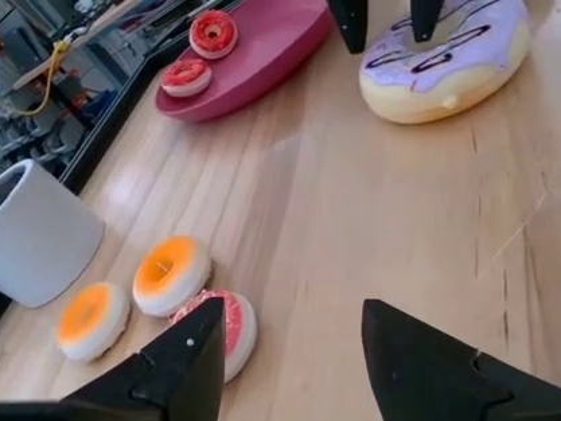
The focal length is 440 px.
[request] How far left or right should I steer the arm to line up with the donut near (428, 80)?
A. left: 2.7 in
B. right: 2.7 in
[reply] B
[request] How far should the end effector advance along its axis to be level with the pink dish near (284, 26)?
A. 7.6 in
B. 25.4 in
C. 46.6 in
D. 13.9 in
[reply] D
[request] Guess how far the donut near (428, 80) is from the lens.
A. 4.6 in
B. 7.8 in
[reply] B
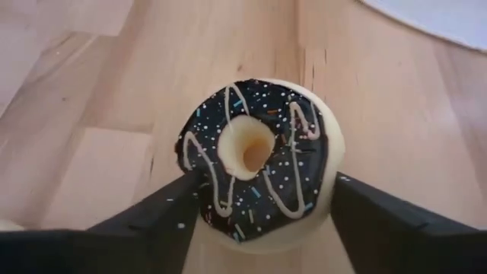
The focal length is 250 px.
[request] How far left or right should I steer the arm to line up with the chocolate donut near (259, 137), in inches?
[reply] left: 0.1 in
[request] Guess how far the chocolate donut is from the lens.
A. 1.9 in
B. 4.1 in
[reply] B
